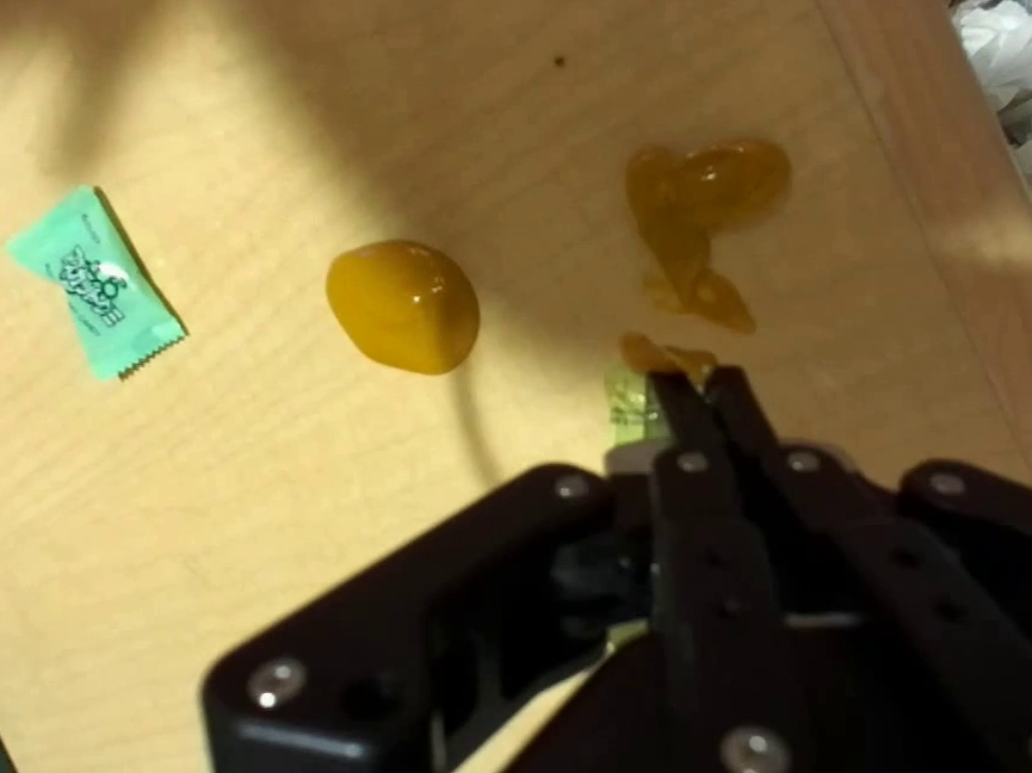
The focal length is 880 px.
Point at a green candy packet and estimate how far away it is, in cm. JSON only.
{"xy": [98, 280], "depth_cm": 28.2}
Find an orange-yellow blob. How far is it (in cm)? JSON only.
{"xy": [405, 305], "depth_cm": 24.9}
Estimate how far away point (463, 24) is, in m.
0.233
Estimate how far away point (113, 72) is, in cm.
27.5
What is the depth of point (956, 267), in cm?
20.4
